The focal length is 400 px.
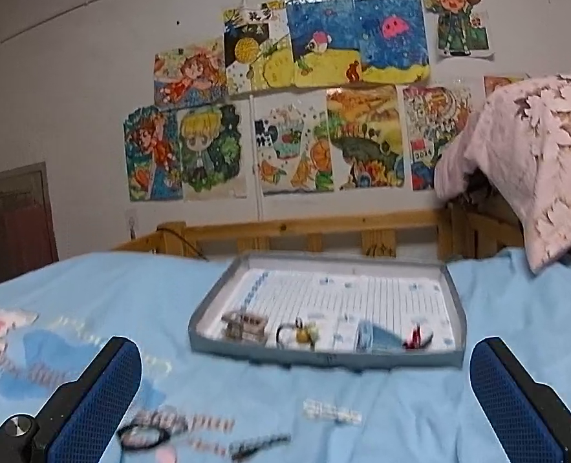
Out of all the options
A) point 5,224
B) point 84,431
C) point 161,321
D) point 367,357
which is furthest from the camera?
point 5,224

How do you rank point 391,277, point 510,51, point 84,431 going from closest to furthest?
point 84,431, point 391,277, point 510,51

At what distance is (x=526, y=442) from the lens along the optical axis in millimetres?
69

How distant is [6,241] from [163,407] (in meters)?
1.909

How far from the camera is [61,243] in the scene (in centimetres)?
166.2

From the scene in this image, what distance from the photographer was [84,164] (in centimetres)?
157.3

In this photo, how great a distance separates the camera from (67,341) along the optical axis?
448 mm

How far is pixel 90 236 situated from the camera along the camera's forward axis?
63.95 inches

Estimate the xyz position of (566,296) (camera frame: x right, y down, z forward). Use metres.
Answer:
(0.381, 0.089, 0.440)

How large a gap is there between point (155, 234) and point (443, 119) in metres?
1.114

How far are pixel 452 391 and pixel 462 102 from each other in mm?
1216

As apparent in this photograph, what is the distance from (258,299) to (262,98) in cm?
98.9

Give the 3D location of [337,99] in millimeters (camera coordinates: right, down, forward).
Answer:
(182, -473, 1363)

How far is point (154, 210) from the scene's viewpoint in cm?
154.7

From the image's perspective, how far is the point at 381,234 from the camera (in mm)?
1363

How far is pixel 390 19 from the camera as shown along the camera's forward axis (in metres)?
1.280

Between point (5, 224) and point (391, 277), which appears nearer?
point (391, 277)

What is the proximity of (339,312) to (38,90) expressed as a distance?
179.8 cm

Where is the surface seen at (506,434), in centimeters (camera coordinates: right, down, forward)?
(5.4, 5.1, 7.9)

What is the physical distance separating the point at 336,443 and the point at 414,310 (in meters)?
0.290

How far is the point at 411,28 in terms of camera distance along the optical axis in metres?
1.273

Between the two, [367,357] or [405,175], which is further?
[405,175]

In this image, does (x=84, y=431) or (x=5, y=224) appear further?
(x=5, y=224)
